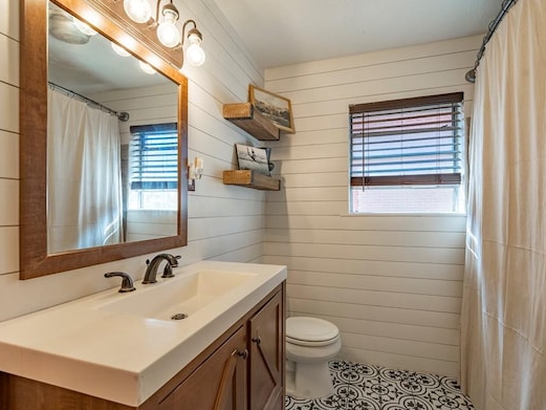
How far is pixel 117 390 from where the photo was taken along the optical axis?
558 mm

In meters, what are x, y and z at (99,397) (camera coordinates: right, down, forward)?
(-0.34, 0.38, 0.58)

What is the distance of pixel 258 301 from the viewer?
3.73 feet

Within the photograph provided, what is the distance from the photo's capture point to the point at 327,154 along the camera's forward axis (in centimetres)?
238

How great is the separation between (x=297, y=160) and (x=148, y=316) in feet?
5.61

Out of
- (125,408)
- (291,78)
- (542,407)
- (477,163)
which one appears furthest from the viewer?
(291,78)

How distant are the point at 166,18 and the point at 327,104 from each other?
1.45 meters

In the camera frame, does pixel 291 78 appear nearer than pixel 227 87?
No

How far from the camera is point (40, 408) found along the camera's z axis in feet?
2.14

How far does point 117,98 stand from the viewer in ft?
3.87

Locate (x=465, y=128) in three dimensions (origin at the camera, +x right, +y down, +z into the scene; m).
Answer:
(1.38, -0.54, 2.05)

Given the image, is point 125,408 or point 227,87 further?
point 227,87

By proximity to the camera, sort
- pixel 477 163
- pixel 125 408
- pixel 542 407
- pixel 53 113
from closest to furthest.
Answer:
pixel 125 408, pixel 53 113, pixel 542 407, pixel 477 163

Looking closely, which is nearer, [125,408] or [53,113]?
[125,408]

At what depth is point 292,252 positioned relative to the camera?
2473 millimetres

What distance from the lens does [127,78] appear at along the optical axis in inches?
47.5

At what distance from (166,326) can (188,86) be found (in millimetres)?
1240

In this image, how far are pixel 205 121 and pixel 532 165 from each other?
1.61m

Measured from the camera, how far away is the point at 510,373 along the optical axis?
1.32 metres

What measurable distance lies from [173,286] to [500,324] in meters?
1.58

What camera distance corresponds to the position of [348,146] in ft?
7.67

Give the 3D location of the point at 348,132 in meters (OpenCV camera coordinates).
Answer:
(0.61, -0.58, 2.34)

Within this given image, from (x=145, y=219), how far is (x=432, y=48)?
7.48ft
